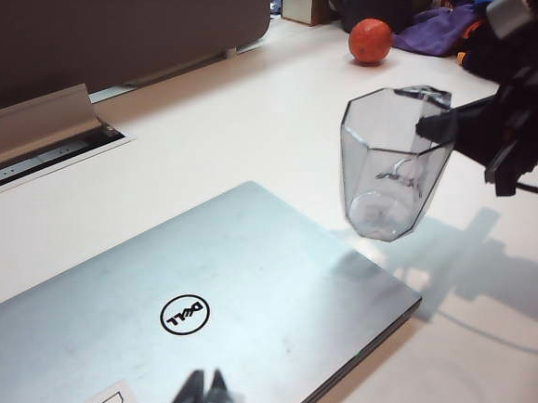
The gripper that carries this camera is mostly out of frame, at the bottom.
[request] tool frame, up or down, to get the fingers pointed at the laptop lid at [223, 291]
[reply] down
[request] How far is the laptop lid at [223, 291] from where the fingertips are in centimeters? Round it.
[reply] 27 cm
